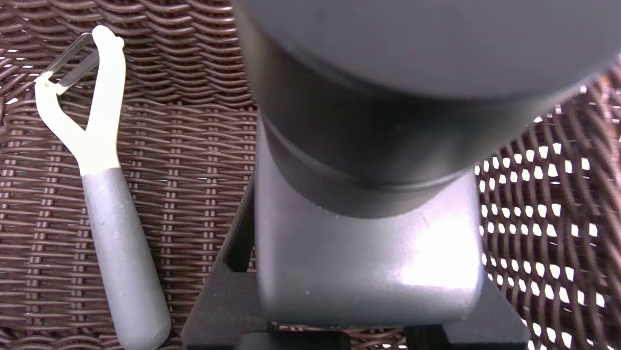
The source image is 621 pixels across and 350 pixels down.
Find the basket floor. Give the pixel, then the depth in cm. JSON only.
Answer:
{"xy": [185, 145], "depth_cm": 19.2}

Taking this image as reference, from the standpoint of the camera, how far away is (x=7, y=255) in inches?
6.46

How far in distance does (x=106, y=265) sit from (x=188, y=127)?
84mm

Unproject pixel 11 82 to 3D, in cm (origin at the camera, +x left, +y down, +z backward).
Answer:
(15.8, -4.9, -17.2)

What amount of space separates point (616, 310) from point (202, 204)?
0.583ft

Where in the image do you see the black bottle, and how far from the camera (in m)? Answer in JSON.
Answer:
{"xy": [366, 241], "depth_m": 0.063}

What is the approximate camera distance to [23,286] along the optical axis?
0.16m

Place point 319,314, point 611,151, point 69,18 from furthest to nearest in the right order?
point 69,18, point 611,151, point 319,314

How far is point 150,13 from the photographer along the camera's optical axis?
14.2 centimetres

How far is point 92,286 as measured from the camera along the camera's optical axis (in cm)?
16.8

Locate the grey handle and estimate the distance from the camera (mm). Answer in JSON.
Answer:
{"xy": [102, 187], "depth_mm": 154}

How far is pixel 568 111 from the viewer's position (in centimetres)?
13.7

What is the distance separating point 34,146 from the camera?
178mm

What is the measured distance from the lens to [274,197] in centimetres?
6.3

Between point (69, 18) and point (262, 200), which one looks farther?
point (69, 18)

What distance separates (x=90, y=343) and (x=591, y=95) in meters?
0.24

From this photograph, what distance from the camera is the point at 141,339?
149 mm

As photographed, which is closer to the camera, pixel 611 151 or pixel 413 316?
pixel 413 316

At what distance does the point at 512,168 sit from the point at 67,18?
21.2cm

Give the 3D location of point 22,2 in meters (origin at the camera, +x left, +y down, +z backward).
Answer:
(0.122, -0.073, -0.139)
